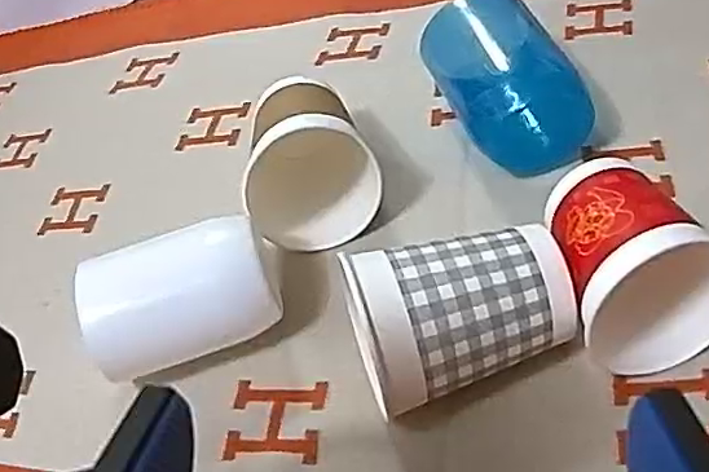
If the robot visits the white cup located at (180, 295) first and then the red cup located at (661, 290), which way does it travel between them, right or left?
right
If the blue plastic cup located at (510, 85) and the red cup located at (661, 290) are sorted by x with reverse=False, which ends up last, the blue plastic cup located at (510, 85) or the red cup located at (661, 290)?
the red cup
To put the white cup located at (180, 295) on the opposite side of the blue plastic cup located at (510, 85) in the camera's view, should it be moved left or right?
right
